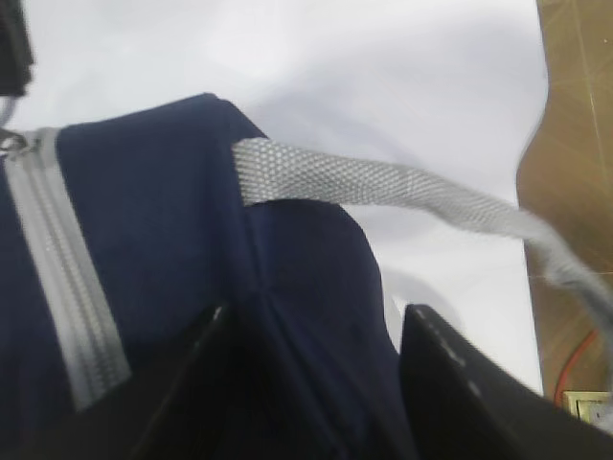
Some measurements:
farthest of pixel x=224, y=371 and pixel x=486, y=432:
pixel x=224, y=371
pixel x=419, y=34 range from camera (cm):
32.7
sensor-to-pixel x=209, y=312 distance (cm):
11.0
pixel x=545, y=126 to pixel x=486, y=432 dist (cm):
111.0
